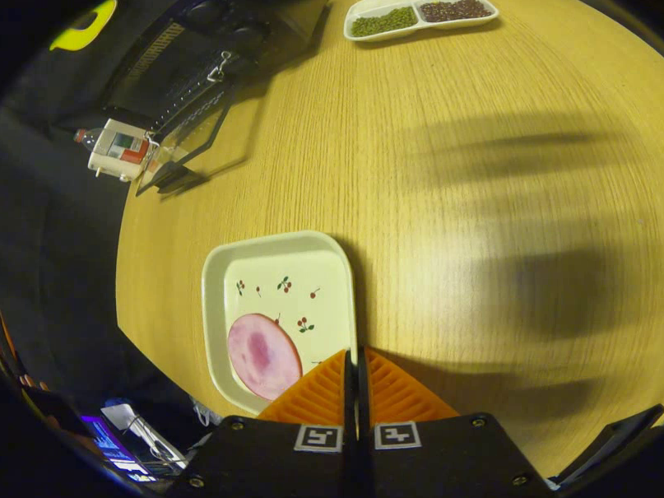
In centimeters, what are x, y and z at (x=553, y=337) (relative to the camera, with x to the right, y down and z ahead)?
(11.6, 5.5, 9.6)

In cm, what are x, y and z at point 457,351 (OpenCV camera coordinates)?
(6.8, 6.5, 12.5)

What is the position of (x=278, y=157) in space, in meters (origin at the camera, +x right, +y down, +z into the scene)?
(-0.049, -0.093, 0.222)

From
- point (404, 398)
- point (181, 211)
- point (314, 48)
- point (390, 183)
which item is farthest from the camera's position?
point (181, 211)

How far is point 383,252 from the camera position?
0.158 metres

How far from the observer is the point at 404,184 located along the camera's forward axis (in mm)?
157

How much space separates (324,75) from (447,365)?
0.961ft

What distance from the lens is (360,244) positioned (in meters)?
0.166

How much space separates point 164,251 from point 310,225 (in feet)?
0.913

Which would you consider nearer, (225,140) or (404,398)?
(404,398)

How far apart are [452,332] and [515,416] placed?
0.079m

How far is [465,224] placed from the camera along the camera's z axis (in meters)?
0.133

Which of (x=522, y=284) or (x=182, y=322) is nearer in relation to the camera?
(x=522, y=284)

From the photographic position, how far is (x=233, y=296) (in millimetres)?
216

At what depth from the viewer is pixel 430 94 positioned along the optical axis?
15.1cm

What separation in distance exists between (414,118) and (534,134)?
84 millimetres

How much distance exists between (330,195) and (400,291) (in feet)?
0.298

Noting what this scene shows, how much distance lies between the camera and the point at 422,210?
14.8 centimetres

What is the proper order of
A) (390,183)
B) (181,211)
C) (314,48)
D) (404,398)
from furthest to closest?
(181,211), (314,48), (390,183), (404,398)

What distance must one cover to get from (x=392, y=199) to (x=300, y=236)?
6.4cm

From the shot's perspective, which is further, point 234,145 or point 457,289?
point 234,145

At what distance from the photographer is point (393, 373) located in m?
0.111

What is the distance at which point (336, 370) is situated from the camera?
120 millimetres
